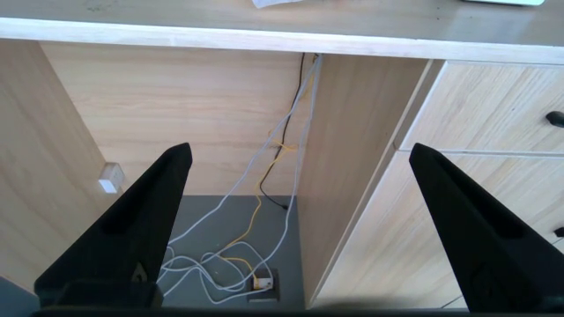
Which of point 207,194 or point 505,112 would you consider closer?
point 505,112

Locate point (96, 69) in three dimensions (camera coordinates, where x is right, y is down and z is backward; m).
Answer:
(-0.555, -0.281, -0.849)

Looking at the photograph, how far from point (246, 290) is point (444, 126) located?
3.117 ft

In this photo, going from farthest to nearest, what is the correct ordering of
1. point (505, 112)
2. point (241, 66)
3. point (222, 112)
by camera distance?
point (222, 112) → point (241, 66) → point (505, 112)

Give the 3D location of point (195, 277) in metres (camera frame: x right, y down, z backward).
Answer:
(-0.338, 0.430, -1.098)

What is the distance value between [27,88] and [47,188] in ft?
0.92

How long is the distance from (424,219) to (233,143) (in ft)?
2.42

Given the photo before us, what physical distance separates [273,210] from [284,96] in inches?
21.21

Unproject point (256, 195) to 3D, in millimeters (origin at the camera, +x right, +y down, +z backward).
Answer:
(-129, 141, -1326)

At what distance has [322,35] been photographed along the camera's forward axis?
256 mm

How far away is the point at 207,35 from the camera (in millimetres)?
251

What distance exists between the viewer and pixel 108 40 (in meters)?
0.25

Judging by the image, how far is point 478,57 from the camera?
0.919 feet

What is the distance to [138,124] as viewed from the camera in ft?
3.31

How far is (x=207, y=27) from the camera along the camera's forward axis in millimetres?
250

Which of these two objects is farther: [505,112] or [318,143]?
[318,143]

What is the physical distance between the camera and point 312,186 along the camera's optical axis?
95.7 cm

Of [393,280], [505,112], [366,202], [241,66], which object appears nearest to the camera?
[505,112]

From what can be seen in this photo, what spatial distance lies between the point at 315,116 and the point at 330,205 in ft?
1.06

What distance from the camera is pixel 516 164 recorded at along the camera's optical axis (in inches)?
16.29

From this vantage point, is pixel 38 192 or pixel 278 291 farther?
pixel 278 291

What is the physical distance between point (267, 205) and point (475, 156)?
0.97 metres

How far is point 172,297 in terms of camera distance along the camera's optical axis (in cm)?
105.7
